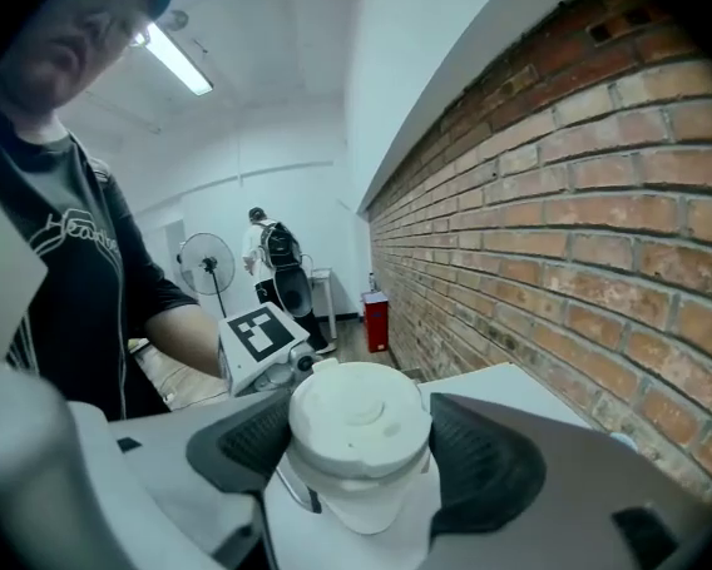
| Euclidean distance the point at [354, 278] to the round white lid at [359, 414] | 7.8 ft. |
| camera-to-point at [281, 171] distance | 6.8 ft. |
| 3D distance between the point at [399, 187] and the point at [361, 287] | 5.0 ft. |
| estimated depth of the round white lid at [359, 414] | 0.2 ft. |
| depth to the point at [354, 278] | 8.0 ft. |
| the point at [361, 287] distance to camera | 7.9 ft. |
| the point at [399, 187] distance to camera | 3.4 ft. |
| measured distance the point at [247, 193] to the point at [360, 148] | 5.3 ft. |
